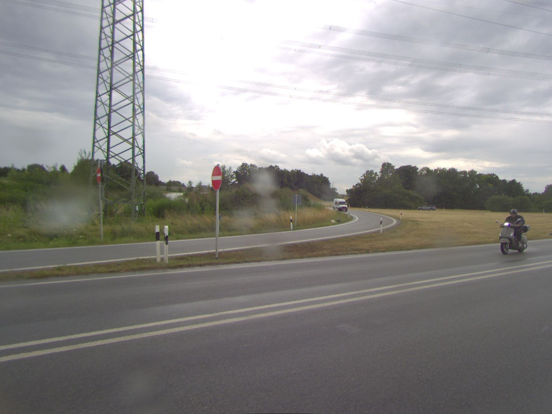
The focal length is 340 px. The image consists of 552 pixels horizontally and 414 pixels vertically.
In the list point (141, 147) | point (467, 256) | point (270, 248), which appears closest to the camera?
point (467, 256)

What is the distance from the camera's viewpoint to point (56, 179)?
49708 mm

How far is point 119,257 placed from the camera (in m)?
10.1

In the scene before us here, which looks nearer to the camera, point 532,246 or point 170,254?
point 170,254

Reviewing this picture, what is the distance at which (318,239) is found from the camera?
1633cm

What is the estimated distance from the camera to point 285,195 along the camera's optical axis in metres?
46.6

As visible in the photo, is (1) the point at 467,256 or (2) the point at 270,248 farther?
(2) the point at 270,248

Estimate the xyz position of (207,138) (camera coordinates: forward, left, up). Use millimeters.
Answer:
(10510, 2113, 2031)

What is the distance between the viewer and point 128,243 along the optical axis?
564 inches

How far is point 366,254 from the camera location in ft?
37.3

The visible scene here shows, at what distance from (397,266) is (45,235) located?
55.1 feet

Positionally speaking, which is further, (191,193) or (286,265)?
(191,193)

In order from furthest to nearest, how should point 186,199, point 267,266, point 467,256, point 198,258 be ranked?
point 186,199 → point 467,256 → point 198,258 → point 267,266

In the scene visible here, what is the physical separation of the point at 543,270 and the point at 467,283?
11.1 ft

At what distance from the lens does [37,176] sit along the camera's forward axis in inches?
1855

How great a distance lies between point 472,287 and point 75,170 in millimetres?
64072

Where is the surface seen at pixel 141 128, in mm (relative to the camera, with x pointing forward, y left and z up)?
(26154, 10259, 5769)

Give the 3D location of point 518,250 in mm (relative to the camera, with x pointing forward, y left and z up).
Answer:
(13110, -9474, -1639)

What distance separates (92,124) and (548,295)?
25.5m

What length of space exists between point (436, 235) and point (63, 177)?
60886mm

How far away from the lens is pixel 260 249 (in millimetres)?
12525

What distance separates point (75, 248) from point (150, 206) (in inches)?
744

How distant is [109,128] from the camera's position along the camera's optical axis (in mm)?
23338
